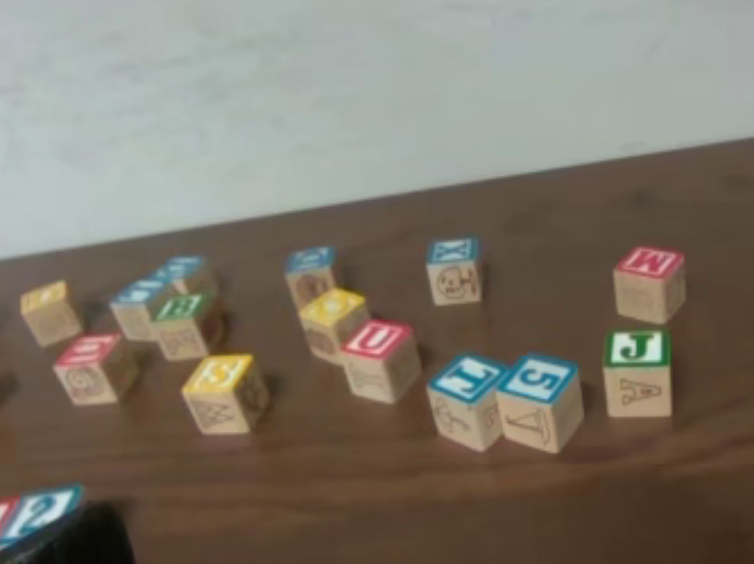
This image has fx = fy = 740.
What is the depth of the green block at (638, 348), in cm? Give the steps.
Physical span ≈ 2.9 cm
Endpoints: (605, 348), (669, 348)
Apparent span = 669 - 605 = 64 px
Depth = focal length · physical span / apparent span = 740 · 2.9 / 64 = 33.5 cm
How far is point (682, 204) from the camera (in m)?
0.530
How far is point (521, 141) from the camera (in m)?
0.610
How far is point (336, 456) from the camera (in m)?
0.363
